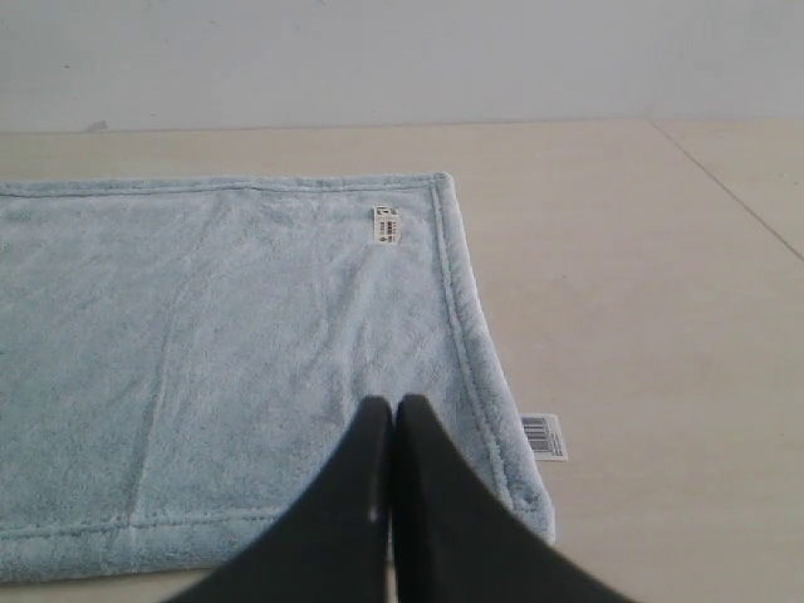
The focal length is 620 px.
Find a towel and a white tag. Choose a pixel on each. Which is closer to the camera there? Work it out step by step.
Towel: pixel (199, 329), depth: about 38.6 cm
White tag: pixel (543, 430), depth: about 33.2 cm
Compare the depths: 33.2 < 38.6
Answer: white tag
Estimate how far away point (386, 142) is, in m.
0.631
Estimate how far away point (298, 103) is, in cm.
64.4
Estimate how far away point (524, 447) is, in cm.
31.7
